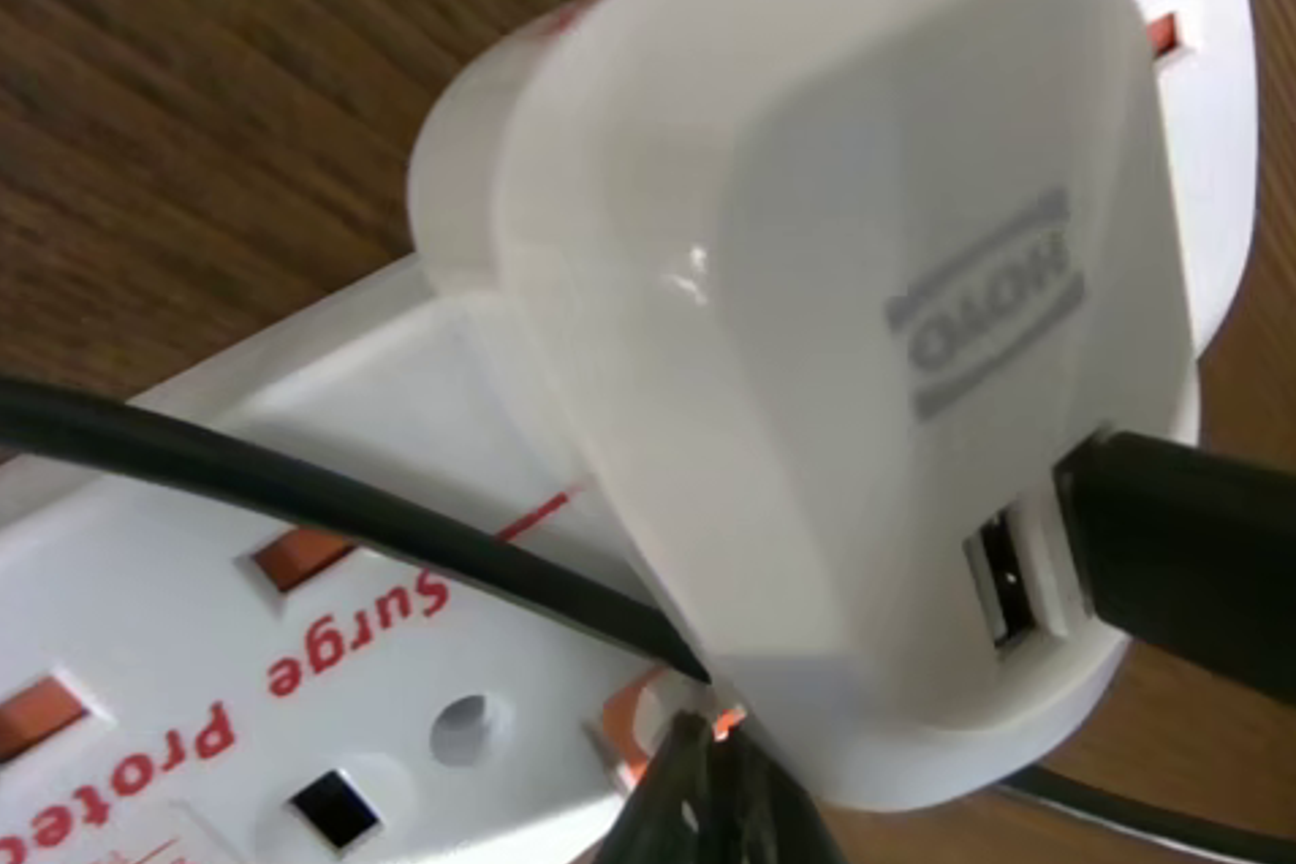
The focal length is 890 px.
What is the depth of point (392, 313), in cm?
7.1
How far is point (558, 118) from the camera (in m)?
0.045
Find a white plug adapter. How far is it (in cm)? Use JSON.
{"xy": [827, 256], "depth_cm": 4.7}
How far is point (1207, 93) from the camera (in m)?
0.112
